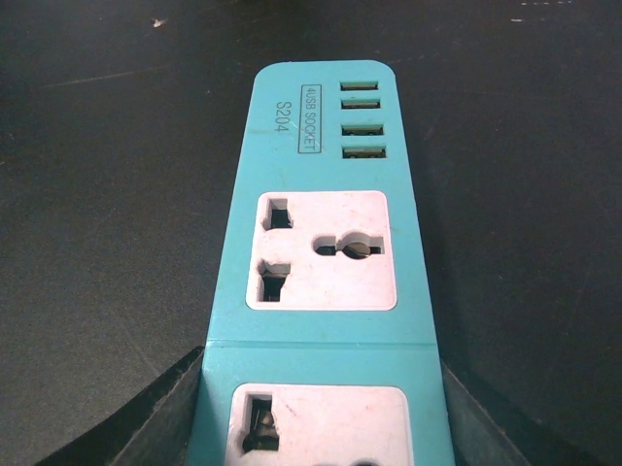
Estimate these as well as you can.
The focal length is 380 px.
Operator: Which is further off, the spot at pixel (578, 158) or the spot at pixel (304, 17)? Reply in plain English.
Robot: Looks like the spot at pixel (304, 17).
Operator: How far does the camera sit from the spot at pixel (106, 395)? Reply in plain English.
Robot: Maybe 10.3 cm.
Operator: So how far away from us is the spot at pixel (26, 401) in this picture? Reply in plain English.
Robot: Roughly 10.2 cm.
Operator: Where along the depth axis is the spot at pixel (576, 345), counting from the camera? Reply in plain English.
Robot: It's about 10.9 cm away.
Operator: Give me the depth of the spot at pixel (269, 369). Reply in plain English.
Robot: Depth: 7.8 cm.
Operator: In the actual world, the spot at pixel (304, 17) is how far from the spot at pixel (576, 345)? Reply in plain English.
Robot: They're about 20.4 cm apart.
